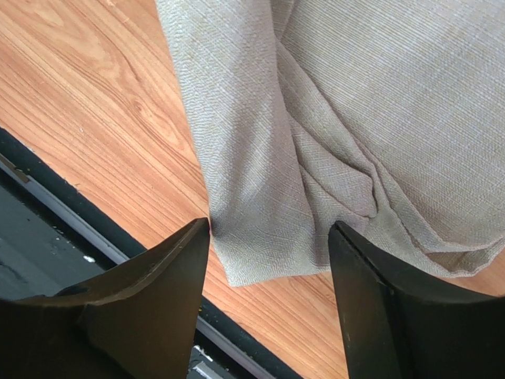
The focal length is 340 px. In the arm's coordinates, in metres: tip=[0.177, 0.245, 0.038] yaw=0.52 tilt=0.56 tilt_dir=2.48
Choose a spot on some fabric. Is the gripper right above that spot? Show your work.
Fabric: pixel (400, 117)
Where the gripper would land: (269, 223)
Offset right in the picture ≈ 0.053 m
Offset up in the picture ≈ 0.046 m
Picture right, in the arm's axes = (cos(yaw), sin(yaw)) = (cos(0.52), sin(0.52)) = (0.868, 0.497)
Picture up, in the arm's axes = (-sin(yaw), cos(yaw)) = (-0.497, 0.868)
Move = offset right × picture right + offset up × picture up = 0.053 × (0.868, 0.497) + 0.046 × (-0.497, 0.868) = (0.023, 0.066) m
Goal = tip + move = (0.177, 0.245) + (0.023, 0.066) = (0.200, 0.311) m
Length of the move = √(0.023² + 0.066²) = 0.070 m
Lined up (within 0.02 m)? 0.070 ≥ 0.02, so no
